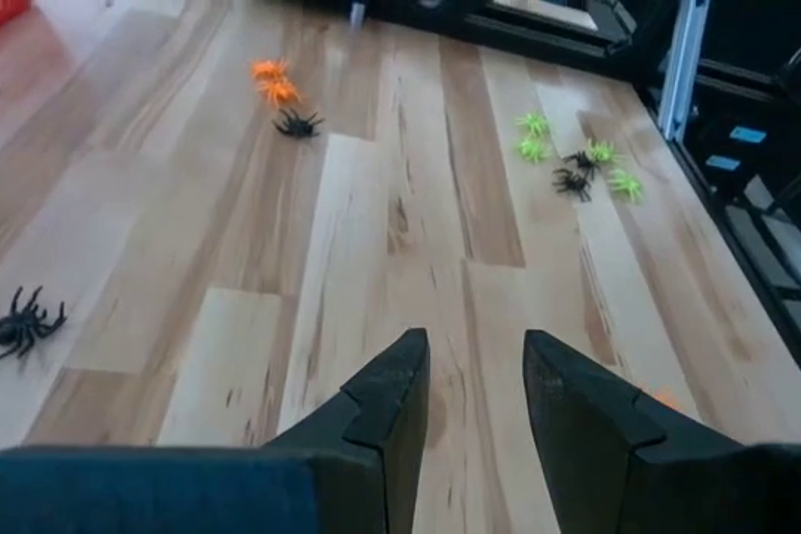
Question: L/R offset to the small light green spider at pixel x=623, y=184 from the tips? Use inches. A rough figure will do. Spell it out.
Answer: Right six inches

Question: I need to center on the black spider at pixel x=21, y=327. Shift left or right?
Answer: Left

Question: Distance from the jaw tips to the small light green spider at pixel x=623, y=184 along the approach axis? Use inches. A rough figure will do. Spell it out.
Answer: Twelve inches

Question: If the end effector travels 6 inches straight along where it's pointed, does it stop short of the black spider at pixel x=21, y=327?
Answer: No

